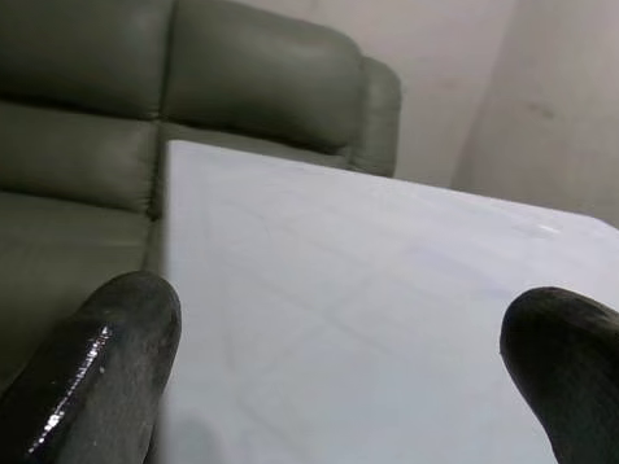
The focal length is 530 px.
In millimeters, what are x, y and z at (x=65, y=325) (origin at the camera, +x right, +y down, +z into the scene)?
(-34, 13, 73)

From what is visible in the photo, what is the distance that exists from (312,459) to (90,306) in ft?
0.53

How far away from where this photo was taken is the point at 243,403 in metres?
0.24

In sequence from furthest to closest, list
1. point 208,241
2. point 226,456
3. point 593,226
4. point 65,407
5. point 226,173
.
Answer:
point 593,226
point 226,173
point 208,241
point 226,456
point 65,407

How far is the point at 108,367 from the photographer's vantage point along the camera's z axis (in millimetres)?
67

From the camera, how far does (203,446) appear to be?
0.21 meters

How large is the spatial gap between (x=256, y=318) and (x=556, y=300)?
244mm

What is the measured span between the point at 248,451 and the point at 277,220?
0.32m

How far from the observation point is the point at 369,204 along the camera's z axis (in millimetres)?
676

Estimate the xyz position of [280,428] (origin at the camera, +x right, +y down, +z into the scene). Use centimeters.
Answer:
(-1.3, 8.7, 22.8)

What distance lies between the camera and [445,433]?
0.827 feet

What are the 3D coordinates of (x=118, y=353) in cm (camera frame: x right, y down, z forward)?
(-2.6, 1.7, 7.1)

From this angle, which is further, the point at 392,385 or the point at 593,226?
the point at 593,226

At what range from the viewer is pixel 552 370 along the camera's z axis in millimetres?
85

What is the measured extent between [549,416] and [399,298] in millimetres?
317

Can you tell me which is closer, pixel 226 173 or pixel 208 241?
pixel 208 241

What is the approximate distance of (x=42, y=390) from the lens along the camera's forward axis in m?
0.06

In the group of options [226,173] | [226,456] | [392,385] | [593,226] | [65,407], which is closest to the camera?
[65,407]

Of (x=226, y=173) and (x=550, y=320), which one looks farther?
(x=226, y=173)

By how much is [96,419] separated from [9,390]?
0.035 ft

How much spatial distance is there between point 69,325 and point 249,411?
0.17 meters

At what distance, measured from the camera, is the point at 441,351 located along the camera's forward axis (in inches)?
13.13

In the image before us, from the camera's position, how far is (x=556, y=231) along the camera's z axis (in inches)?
30.29
